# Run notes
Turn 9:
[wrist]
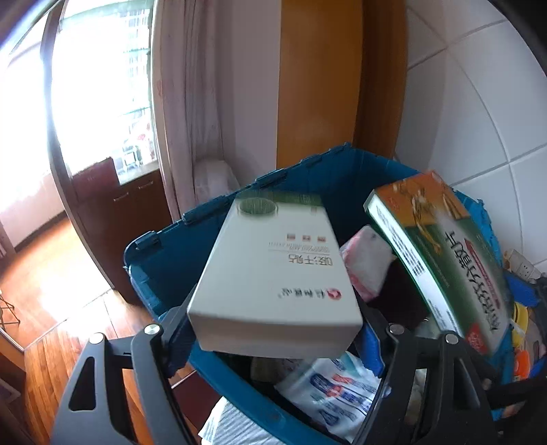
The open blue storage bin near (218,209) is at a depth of 10 inches.
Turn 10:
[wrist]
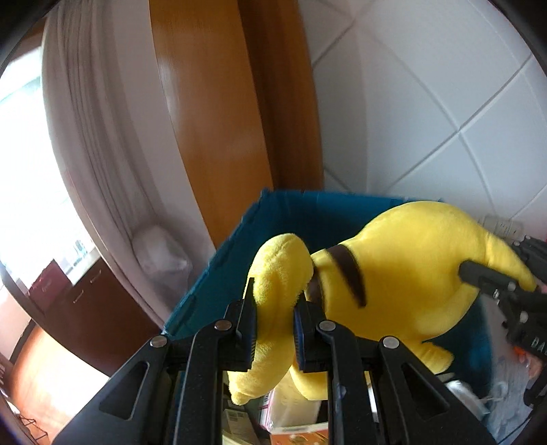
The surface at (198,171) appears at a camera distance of 24 inches.
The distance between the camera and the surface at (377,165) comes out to 22 inches.
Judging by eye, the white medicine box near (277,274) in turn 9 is 4 inches from the camera.
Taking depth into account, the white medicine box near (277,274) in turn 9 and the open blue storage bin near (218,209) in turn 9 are 7 inches apart.
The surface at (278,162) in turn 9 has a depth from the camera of 32 inches.
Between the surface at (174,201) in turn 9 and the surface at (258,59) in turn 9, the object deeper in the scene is the surface at (174,201) in turn 9.
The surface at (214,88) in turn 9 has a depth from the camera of 39 inches.
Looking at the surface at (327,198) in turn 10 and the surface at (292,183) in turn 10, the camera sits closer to the surface at (327,198) in turn 10.
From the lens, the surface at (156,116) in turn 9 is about 31 inches away.
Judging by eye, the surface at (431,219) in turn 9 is 4 inches from the camera.
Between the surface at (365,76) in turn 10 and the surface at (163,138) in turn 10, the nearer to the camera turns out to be the surface at (365,76) in turn 10.
